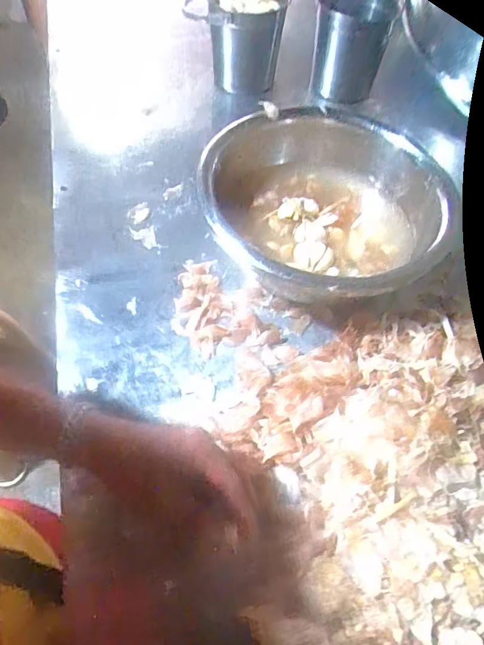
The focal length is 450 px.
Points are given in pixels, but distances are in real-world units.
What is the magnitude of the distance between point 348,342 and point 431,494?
6.65 inches

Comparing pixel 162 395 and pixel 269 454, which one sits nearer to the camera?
pixel 269 454

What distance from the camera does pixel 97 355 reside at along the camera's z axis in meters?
0.495

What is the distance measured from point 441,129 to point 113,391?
78.0cm

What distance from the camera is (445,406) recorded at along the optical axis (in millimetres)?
429

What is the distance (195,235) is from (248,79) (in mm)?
381

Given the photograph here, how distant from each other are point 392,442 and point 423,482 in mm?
44

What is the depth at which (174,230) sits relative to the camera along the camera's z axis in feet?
1.971

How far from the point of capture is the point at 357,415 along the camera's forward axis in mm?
425

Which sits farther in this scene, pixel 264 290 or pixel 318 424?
pixel 264 290

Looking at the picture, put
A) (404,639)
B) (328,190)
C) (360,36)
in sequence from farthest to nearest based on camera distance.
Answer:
1. (360,36)
2. (328,190)
3. (404,639)

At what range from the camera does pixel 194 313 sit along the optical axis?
525mm

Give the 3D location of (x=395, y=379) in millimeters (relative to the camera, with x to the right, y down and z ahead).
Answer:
(152, 57, 448)

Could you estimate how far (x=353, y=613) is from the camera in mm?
346

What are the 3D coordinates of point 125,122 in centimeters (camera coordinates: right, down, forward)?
(-35.5, -60.9, 136.7)

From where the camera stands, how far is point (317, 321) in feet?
1.743

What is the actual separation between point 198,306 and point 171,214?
16.0 centimetres

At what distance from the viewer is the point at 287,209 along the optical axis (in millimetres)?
562

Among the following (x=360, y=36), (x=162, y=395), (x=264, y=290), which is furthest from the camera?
(x=360, y=36)

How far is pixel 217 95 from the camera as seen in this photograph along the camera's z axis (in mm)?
855

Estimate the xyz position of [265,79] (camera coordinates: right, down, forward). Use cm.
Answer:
(4.1, -43.2, 80.2)

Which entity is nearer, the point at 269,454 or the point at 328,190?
the point at 269,454

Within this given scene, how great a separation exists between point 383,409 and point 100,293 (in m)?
0.345
